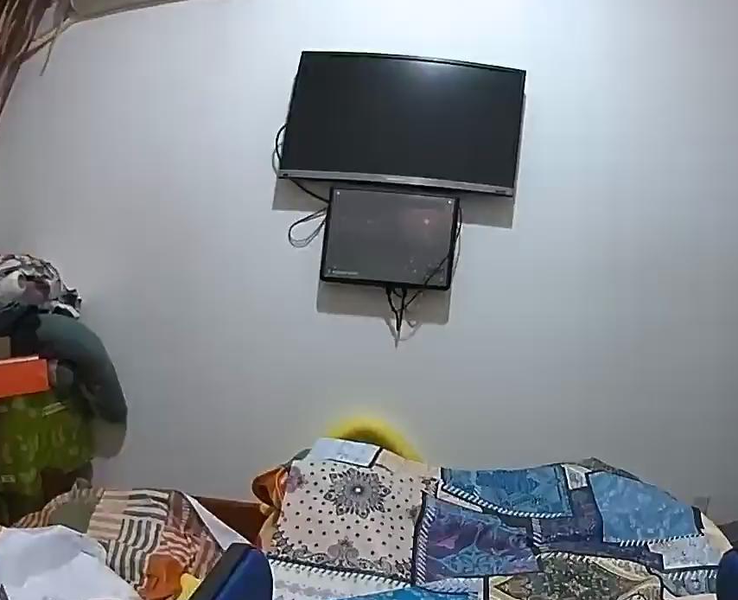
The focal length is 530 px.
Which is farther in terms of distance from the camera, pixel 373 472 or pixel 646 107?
pixel 646 107

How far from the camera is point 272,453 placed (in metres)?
1.70

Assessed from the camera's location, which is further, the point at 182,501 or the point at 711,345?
the point at 711,345

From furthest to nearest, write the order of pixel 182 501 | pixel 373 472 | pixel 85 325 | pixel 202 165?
pixel 202 165
pixel 85 325
pixel 182 501
pixel 373 472

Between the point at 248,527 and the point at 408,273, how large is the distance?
86.8cm

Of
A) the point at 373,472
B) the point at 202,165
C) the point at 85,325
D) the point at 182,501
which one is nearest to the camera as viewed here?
the point at 373,472

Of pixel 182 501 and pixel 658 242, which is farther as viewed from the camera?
pixel 658 242

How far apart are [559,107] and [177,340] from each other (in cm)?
148.6

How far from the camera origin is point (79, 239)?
5.769 ft

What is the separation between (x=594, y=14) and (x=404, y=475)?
1.73 m

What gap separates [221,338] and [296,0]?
1.22 meters

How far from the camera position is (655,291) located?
1.62 metres

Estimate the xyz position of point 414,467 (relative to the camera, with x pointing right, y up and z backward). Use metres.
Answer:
(0.082, -0.317, -0.976)

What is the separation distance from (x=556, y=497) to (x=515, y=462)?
0.75 metres

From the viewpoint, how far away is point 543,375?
5.392 feet

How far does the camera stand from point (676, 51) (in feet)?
5.31

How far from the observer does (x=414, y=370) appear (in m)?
1.68

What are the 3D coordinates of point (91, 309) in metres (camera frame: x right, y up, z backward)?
(-1.017, 0.013, -1.748)

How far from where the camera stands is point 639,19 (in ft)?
5.34

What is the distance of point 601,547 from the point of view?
726mm

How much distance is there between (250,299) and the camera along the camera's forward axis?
1.71 metres

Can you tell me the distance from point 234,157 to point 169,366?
717 millimetres

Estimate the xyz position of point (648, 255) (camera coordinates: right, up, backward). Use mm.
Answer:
(927, 180, -1619)
